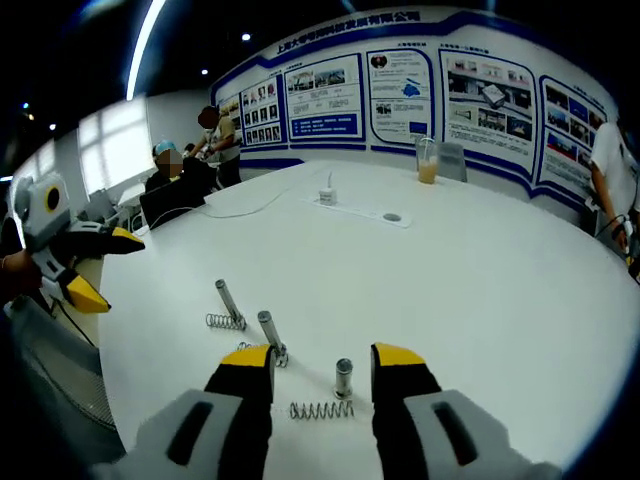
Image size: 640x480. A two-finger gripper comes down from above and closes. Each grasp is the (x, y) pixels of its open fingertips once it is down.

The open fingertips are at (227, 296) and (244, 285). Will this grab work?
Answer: No

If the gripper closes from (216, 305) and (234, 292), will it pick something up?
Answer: Yes

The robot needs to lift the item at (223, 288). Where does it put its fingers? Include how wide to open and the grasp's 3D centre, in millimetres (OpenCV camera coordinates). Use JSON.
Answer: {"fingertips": [[215, 320], [237, 285]], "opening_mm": 58, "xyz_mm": [-111, 63, 219]}

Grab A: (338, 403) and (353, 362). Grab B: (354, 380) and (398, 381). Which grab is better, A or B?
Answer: A

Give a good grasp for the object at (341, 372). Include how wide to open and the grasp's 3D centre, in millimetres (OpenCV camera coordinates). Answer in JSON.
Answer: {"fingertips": [[319, 396], [365, 366]], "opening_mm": 44, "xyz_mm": [16, 105, 140]}

